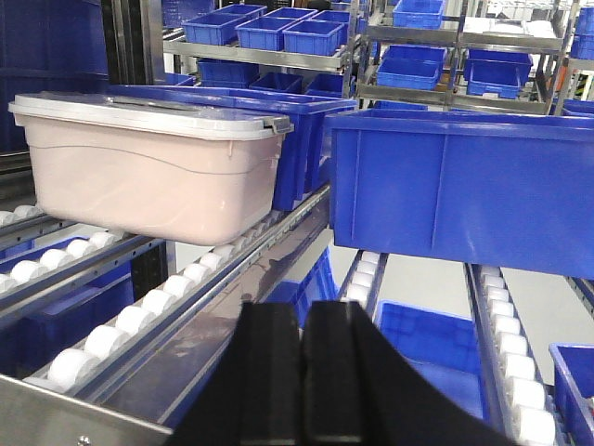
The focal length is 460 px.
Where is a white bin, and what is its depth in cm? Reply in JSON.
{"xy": [149, 167], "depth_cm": 50.6}
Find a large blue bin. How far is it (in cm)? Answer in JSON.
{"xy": [459, 186], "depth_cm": 54.3}
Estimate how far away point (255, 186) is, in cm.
54.9
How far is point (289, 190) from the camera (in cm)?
67.2
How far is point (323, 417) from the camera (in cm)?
7.6
